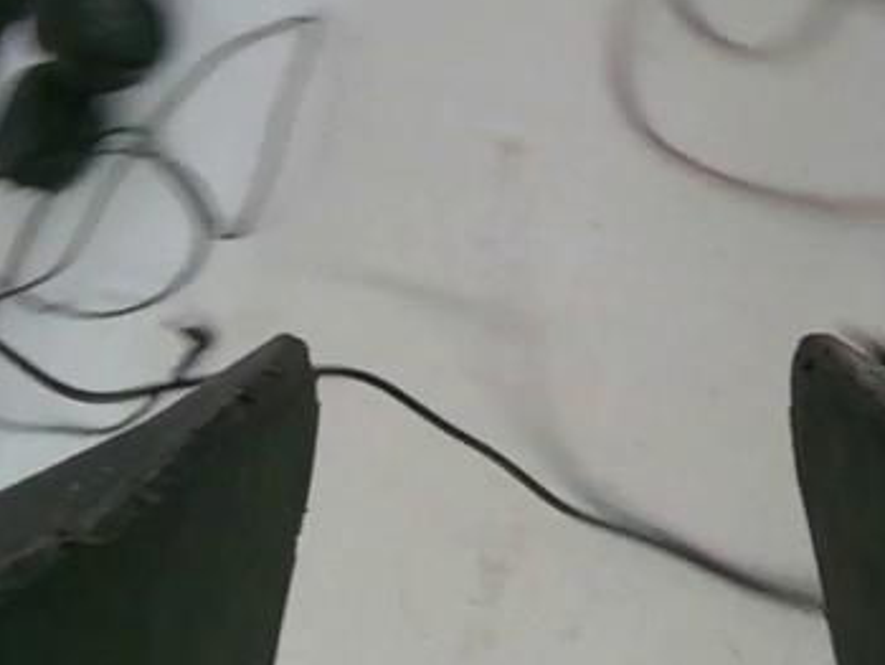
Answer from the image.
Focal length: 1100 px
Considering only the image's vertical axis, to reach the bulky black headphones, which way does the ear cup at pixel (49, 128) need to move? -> Up
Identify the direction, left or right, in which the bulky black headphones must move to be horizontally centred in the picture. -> Right
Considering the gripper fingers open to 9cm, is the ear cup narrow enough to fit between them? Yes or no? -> Yes
